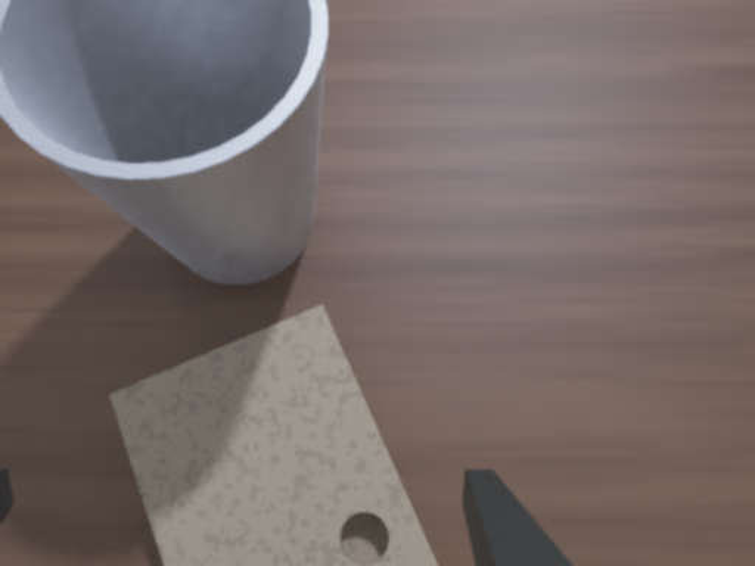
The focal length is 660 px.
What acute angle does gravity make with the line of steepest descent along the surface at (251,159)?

around 6 deg

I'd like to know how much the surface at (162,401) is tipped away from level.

around 0 deg

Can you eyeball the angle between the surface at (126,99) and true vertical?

around 7 deg

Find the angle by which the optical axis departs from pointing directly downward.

around 19 deg

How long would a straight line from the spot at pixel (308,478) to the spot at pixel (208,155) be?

around 9 centimeters

